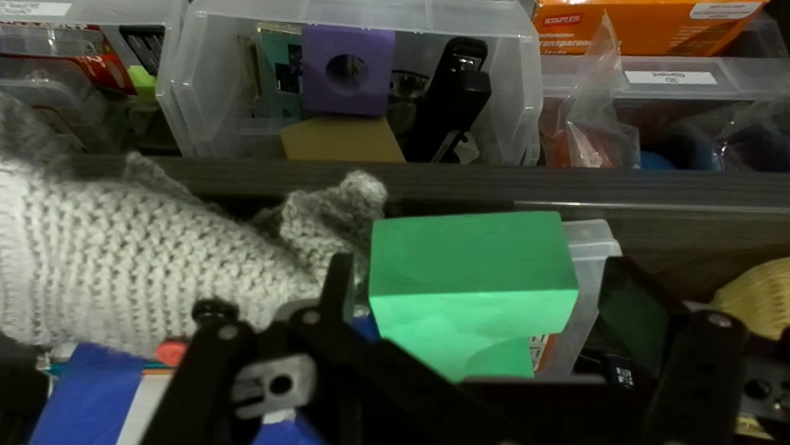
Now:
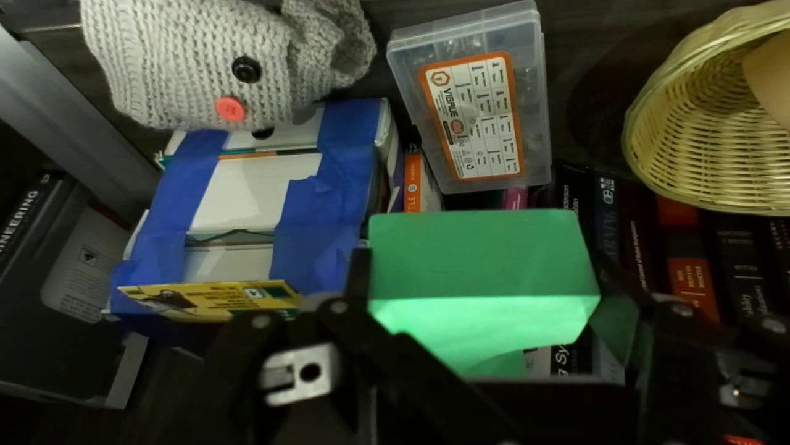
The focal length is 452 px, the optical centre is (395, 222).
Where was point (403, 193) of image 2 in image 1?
hidden
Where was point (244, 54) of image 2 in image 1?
[215, 297]
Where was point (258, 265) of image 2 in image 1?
out of view
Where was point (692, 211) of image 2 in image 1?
hidden
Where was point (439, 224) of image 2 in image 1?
moved
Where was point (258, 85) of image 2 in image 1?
hidden
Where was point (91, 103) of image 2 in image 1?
out of view
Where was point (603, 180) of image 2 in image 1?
[621, 370]
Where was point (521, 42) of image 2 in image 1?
[591, 272]
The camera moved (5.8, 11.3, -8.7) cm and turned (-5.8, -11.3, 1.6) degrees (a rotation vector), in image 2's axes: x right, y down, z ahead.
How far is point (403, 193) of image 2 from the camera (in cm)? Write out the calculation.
Same point in image 1: hidden, so can't triangulate
Estimated depth ≈ 37.4 cm
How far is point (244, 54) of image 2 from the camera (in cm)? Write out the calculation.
Same point in image 1: (215, 297)
Lens distortion: small
Without the rotation = (215, 297) rotated by (5.8, 11.3, -1.6) degrees = (315, 251)
Disparity in y = 251 - 54 = 197 px
Pixels from centre = 251 - 222 = 29 px
Depth = (focal length × move down - pixels from centre × move ahead) / disparity = (452 × 11.3 - 29 × (-8.7)) / 197 = (5107.6 - (-252.3)) / 197 = 5359.9 / 197 = 27.2 cm
